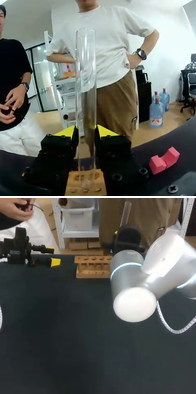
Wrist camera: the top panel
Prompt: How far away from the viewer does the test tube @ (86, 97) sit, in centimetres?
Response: ~9.3 cm.

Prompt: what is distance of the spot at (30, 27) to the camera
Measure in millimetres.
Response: ~1718 mm.

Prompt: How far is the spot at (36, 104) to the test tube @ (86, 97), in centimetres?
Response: ~384.0 cm.

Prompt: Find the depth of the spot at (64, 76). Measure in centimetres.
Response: ~135.7 cm.

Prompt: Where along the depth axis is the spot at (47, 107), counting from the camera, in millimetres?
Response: ~3245 mm.

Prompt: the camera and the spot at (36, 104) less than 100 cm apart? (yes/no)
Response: No.

